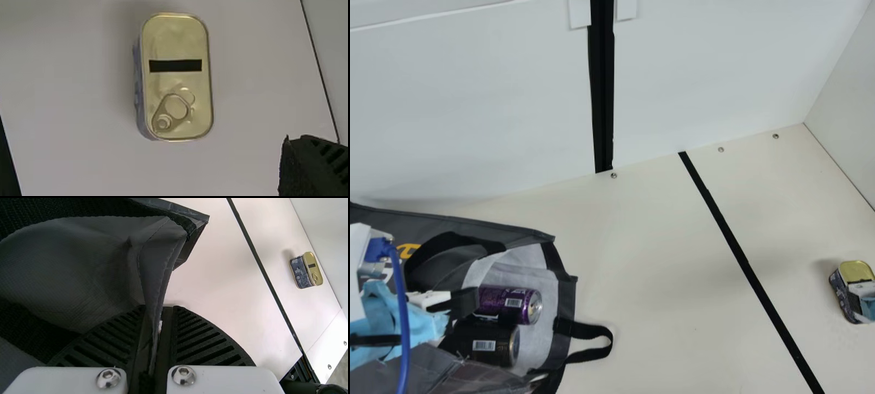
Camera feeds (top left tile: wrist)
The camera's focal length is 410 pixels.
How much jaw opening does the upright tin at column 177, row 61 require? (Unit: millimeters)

59 mm or so.

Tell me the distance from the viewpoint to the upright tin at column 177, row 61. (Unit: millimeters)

I'd estimate 322 mm.

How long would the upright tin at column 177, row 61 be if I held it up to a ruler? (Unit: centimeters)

Estimated 9.9 cm.

